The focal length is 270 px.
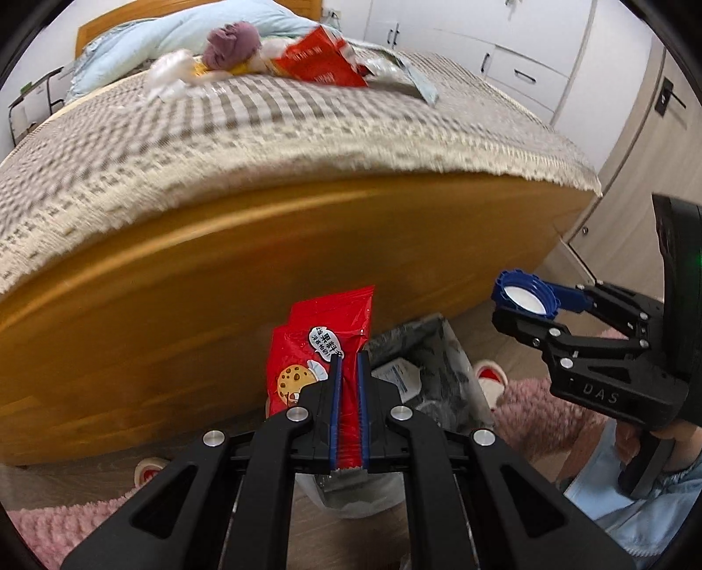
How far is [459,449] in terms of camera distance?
0.213 feet

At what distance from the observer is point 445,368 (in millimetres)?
385

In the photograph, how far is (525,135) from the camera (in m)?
0.271

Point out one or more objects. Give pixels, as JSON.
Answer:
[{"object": "red snack wrapper", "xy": [324, 350]}]

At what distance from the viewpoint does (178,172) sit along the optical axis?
10.1 cm

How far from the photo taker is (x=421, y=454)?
0.057 m

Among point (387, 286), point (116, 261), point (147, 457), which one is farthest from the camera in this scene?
point (147, 457)

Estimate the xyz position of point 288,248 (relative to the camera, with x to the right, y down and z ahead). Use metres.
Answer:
(-0.033, -0.026, 0.149)

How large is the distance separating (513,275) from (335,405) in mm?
167

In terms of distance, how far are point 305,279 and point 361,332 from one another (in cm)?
6.7

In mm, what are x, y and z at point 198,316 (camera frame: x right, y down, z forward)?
(-93, 13, 151)

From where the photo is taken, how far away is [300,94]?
146 millimetres

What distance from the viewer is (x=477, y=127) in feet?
0.657

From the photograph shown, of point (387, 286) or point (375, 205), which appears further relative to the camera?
point (387, 286)

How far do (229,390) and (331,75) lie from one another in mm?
352

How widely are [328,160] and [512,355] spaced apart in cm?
67.1

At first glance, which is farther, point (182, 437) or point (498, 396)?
point (498, 396)

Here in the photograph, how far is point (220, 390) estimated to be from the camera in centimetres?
25.5
